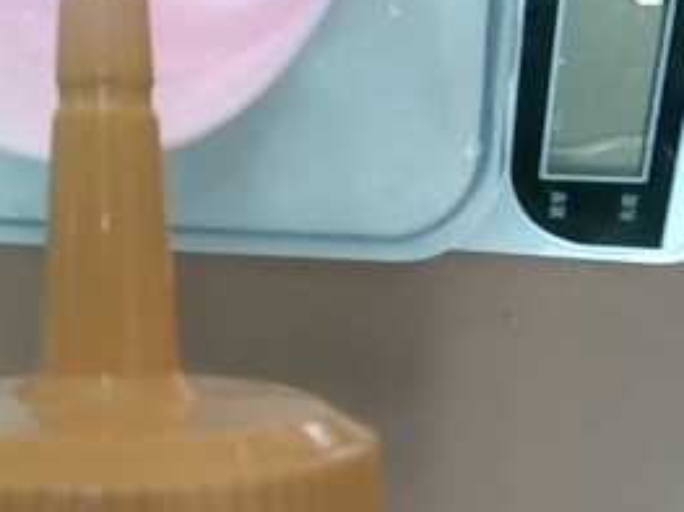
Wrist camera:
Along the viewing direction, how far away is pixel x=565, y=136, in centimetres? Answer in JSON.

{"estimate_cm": 22.4}

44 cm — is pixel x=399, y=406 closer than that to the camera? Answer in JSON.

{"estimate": true}

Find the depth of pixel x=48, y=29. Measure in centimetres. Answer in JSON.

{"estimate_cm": 16.1}

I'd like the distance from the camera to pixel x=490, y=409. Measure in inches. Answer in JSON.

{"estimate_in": 10.8}

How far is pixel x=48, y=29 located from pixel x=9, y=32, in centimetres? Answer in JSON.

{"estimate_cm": 0.9}

